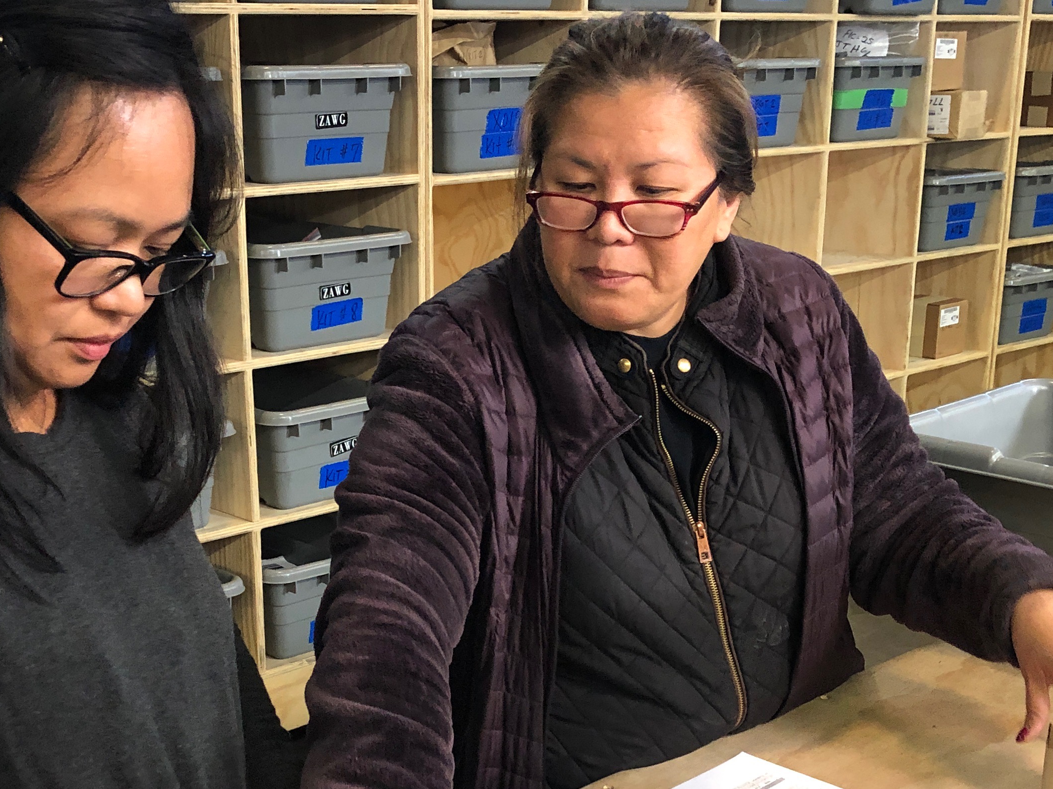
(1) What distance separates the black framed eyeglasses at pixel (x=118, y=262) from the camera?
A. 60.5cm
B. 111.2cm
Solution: B
